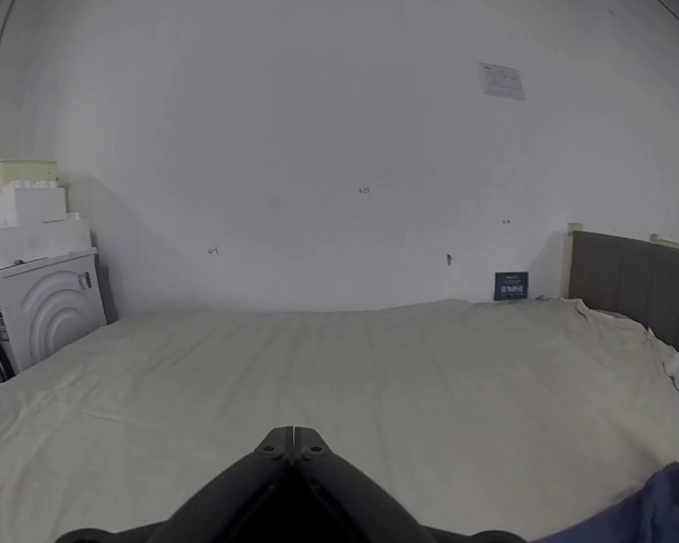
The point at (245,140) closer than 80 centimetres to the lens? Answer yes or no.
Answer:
no
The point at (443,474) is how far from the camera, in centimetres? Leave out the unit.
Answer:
34.7
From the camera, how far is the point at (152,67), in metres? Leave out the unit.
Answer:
1.045
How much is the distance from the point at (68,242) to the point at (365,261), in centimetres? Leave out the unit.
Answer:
130.3
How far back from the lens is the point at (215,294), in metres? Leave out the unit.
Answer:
1.224
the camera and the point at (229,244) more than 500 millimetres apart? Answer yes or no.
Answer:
yes
